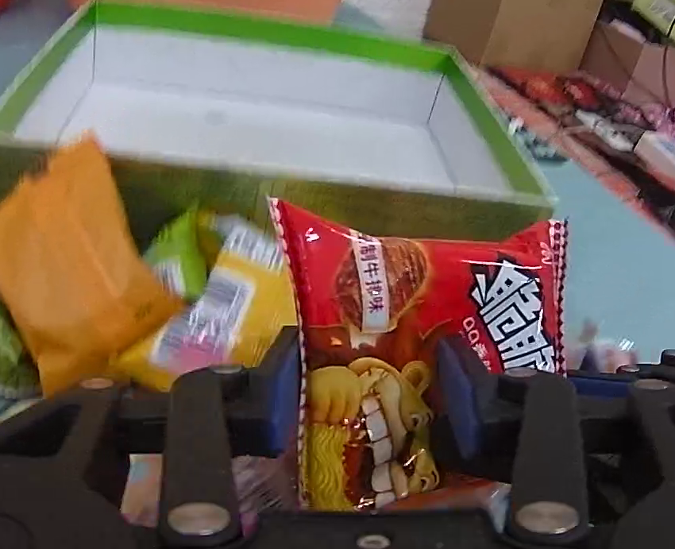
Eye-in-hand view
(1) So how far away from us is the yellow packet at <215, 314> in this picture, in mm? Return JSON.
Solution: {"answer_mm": 208}
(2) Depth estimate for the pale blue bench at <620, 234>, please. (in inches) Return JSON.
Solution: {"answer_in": 15.9}
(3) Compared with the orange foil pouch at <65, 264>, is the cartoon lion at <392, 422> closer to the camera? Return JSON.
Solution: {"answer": true}
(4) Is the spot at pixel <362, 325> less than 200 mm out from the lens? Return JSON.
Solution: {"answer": true}
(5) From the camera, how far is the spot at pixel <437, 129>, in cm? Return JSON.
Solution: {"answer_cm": 44.0}
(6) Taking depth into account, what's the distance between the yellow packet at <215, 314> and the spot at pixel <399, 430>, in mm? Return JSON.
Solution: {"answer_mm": 89}
